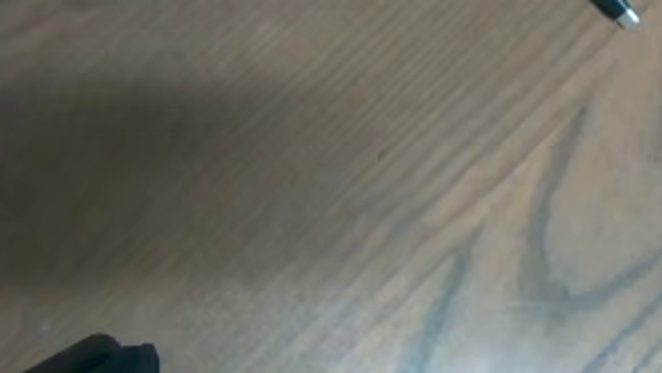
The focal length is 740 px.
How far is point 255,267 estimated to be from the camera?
0.309 meters

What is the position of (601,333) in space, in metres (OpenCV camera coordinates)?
(0.114, 0.063, 0.304)

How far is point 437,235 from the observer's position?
313mm

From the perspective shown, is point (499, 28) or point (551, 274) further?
point (499, 28)

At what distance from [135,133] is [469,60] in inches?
5.71

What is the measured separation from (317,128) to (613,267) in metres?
0.141

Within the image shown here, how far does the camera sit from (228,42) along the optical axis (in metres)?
0.329

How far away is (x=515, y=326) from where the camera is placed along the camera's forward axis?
0.305 m

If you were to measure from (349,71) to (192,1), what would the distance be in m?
0.075

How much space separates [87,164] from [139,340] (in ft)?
0.238

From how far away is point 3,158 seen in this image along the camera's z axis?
12.53 inches

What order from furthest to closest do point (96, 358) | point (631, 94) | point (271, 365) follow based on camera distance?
point (631, 94)
point (271, 365)
point (96, 358)

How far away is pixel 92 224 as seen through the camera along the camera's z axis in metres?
0.313

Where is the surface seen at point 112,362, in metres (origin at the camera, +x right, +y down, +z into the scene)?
(-0.028, 0.023, 0.106)

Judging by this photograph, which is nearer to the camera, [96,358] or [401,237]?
[96,358]

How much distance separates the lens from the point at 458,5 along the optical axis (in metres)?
0.334

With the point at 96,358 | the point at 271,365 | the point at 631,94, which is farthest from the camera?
the point at 631,94

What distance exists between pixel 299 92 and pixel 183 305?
9.8cm

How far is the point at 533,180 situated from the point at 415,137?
56mm

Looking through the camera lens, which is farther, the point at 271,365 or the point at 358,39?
the point at 358,39

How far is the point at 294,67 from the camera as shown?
327 mm

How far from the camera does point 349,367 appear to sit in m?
0.302

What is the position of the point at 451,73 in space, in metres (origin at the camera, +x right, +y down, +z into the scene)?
(0.055, -0.051, 0.328)
